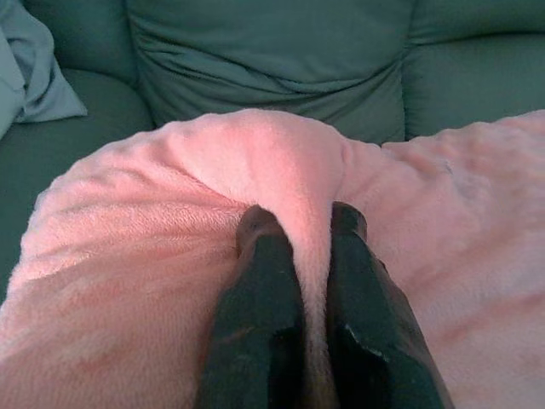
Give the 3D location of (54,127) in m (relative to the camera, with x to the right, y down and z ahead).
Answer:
(-0.281, -0.098, 0.434)

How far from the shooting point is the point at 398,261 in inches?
3.85

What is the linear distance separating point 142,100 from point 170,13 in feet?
0.500

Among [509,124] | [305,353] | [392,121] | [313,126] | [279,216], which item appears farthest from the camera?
[392,121]

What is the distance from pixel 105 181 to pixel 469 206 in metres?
0.128

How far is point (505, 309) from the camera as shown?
0.087 m

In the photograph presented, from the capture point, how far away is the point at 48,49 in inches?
18.18

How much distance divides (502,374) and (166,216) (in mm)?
95

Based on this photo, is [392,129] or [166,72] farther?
[392,129]

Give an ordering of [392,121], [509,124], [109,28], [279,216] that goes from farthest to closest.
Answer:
[392,121] > [109,28] > [509,124] > [279,216]

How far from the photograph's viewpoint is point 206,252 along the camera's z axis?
98mm

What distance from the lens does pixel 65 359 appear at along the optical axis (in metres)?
0.065

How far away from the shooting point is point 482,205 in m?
0.124

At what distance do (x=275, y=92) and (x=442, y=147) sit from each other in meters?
0.443

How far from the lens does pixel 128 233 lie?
0.101 metres

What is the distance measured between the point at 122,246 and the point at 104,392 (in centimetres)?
4.5

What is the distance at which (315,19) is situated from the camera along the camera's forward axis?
531 mm

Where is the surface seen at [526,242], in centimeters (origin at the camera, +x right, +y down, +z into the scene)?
(7.8, 1.2, 10.6)

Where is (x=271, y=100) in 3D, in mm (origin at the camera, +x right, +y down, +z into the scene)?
(-8, -173, 570)

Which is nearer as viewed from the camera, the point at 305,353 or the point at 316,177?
the point at 305,353

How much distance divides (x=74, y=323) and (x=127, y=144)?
3.08 inches

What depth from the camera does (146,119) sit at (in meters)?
0.571

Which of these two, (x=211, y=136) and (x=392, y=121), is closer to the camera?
(x=211, y=136)
